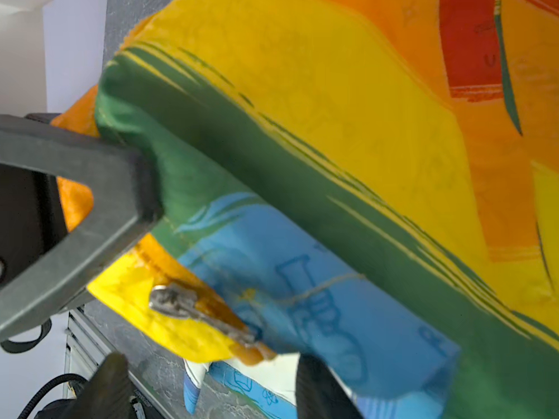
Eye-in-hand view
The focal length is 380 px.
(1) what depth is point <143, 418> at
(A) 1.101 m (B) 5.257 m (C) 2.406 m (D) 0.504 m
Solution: D
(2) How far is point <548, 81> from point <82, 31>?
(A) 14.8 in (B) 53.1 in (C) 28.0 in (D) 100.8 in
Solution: C
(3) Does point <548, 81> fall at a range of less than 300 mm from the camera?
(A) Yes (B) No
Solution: A
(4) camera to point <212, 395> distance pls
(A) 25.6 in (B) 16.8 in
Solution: B
